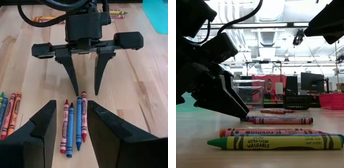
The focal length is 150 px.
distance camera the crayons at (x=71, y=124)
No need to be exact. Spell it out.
Twenty-five centimetres.
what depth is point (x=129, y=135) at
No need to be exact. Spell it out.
Seven centimetres.
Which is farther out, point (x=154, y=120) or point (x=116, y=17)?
Point (x=116, y=17).
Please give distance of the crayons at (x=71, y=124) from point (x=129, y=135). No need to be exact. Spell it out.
Nineteen centimetres.
